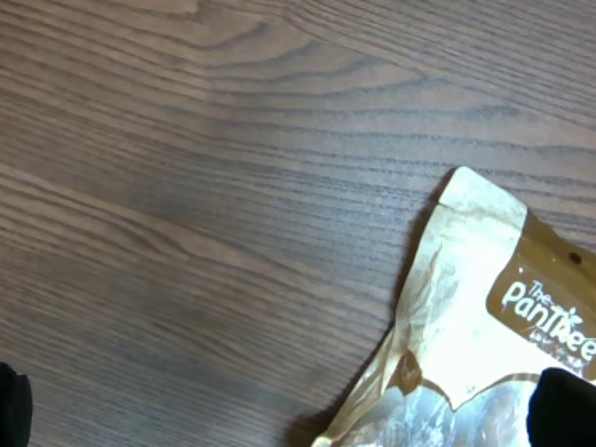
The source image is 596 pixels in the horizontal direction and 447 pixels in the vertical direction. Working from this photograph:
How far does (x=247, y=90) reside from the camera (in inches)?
11.32

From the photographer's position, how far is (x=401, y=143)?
0.955 ft

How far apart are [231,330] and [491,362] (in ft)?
0.444

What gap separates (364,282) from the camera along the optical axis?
29.2 centimetres

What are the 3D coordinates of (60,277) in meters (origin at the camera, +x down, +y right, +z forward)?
(0.031, -0.134, 0.286)

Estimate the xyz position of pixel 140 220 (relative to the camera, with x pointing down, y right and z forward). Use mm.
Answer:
(-2, -88, 287)

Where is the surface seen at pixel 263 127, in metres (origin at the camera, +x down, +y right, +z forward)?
(-0.054, -0.020, 0.288)

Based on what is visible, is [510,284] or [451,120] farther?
[451,120]

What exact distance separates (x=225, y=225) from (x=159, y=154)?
54 millimetres

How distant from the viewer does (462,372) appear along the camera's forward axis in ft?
0.863

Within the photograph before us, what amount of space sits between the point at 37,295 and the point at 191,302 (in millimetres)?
87

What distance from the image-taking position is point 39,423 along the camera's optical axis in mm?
287

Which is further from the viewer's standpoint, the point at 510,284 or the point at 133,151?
the point at 133,151

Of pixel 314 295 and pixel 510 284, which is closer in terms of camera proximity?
pixel 510 284

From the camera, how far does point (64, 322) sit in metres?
0.286

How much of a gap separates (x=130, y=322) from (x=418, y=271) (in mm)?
161

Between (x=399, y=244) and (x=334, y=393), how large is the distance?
90 millimetres

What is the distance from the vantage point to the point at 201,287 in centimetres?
28.8

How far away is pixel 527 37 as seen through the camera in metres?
0.293

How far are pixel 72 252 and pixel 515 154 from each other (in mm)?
252

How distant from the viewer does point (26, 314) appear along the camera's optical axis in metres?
0.285
